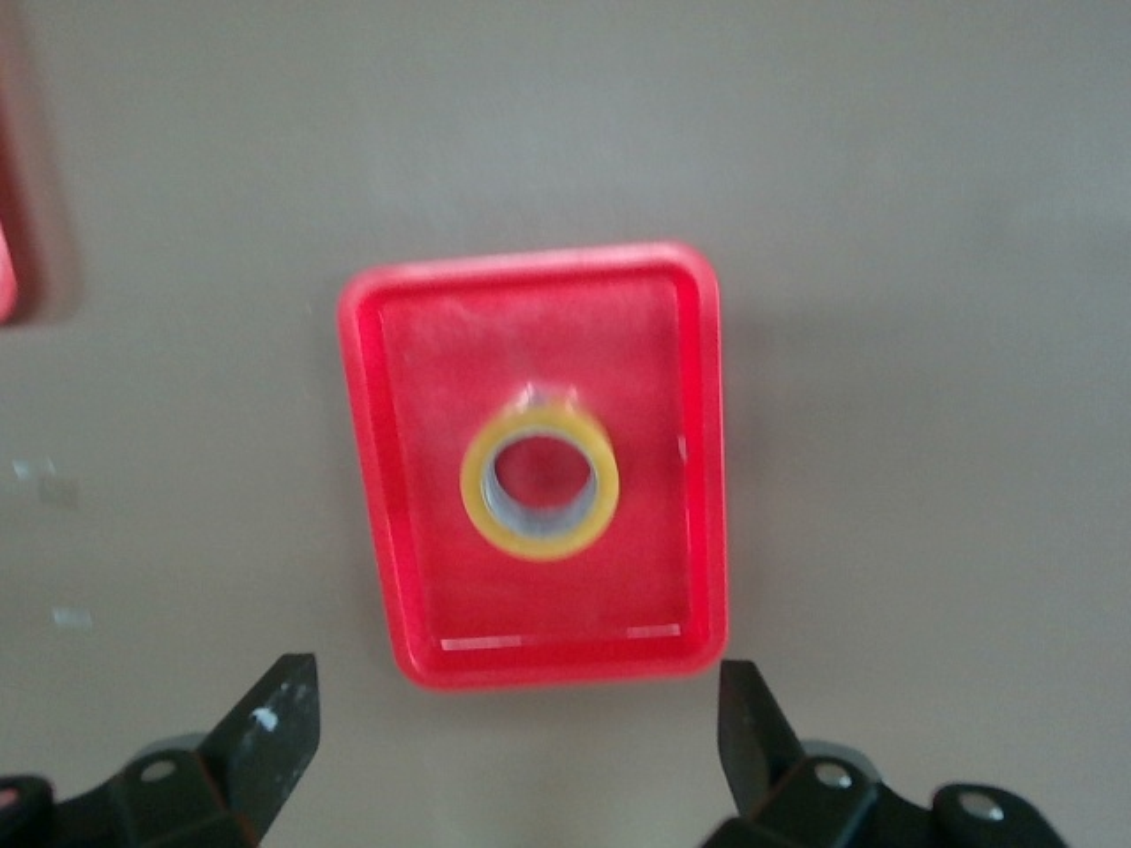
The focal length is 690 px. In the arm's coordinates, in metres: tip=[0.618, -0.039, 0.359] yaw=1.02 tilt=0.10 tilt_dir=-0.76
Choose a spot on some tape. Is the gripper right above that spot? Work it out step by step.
Tape: at (479, 493)
Where the gripper would land: (559, 415)
Offset right in the picture ≈ -0.058 m
Offset up in the picture ≈ -0.057 m
Picture right, in the arm's axes = (cos(yaw), sin(yaw)) = (cos(1.02), sin(1.02)) = (0.523, 0.852)
Picture up, in the arm's axes = (-sin(yaw), cos(yaw)) = (-0.852, 0.523)
Move = offset right × picture right + offset up × picture up = -0.058 × (0.523, 0.852) + (-0.057) × (-0.852, 0.523) = (0.018, -0.079) m
Target = tip + move = (0.618, -0.039) + (0.018, -0.079) = (0.636, -0.118) m
Length of the move = √(0.018² + (-0.079)²) = 0.081 m
Lined up (within 0.02 m)? 0.081 ≥ 0.02, so no
